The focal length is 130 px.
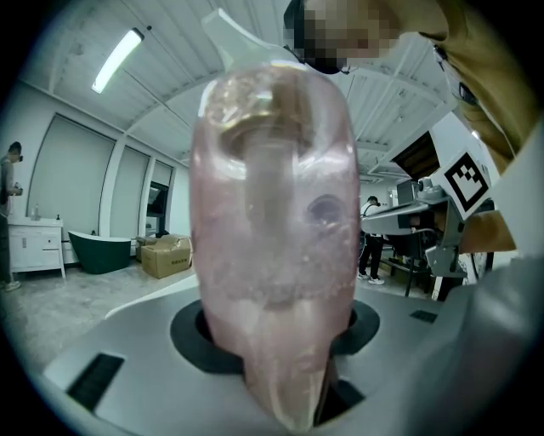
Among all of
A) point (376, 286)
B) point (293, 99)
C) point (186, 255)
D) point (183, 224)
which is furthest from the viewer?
point (183, 224)

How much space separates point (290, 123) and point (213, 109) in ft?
0.246

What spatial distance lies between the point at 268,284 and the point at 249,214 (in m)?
0.057

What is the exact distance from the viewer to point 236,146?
9.5 cm

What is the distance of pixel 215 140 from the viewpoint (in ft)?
0.313

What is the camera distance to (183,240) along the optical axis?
7.287 feet

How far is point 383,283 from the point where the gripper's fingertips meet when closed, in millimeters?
2871

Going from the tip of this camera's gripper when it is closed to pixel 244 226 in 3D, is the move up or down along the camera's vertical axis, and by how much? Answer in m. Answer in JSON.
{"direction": "up", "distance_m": 0.046}

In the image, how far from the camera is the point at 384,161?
8.416 feet

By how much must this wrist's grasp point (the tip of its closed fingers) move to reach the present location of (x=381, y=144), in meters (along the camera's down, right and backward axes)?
(-1.775, 2.518, -2.151)

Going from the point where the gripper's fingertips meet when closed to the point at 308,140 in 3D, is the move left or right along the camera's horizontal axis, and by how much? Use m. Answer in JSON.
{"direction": "right", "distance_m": 0.021}

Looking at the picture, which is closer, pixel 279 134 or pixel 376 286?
pixel 279 134

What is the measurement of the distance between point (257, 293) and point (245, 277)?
17 millimetres

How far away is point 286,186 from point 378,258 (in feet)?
9.591

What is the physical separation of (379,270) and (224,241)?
12.104ft

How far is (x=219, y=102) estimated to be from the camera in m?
0.094

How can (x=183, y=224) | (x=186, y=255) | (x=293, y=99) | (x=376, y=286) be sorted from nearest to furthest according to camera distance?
(x=293, y=99) → (x=376, y=286) → (x=186, y=255) → (x=183, y=224)

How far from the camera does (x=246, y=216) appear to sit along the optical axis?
0.312 ft

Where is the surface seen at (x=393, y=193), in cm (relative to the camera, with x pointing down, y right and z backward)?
(-83.6, 424.0, -357.0)

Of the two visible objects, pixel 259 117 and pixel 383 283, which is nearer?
pixel 259 117

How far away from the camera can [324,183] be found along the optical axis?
95mm

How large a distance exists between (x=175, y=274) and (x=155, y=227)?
197.7 centimetres

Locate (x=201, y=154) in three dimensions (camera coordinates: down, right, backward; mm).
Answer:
(-55, -63, -97)

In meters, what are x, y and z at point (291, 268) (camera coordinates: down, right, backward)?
(0.039, 0.014, -0.094)

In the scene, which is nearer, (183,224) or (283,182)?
(283,182)

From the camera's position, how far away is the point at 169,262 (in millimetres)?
1813

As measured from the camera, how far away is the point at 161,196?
117.51 inches
